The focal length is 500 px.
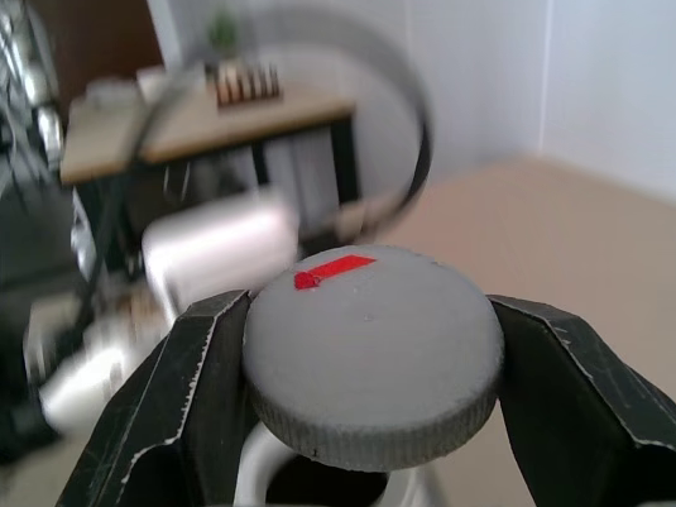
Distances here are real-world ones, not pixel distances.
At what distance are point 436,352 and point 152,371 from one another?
1.81 inches

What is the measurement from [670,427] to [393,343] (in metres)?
0.04

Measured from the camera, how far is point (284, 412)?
0.08m

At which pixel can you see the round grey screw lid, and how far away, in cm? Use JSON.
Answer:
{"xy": [372, 354], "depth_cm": 8.6}

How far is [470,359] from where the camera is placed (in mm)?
84

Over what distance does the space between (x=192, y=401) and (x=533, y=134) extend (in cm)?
88.8

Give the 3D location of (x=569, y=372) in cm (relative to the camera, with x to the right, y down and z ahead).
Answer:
(3.2, 1.7, 7.0)

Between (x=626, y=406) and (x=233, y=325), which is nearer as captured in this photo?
(x=626, y=406)

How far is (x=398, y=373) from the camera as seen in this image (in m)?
0.08

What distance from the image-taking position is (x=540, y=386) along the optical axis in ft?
0.25

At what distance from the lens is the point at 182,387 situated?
6.5cm

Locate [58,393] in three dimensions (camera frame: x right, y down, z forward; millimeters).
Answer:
(-123, 62, 215)

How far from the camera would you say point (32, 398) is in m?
0.22

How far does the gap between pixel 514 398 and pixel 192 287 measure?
93mm

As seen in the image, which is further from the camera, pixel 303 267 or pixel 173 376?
pixel 303 267

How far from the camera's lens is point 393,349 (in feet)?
0.28

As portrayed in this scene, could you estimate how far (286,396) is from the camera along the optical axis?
80mm
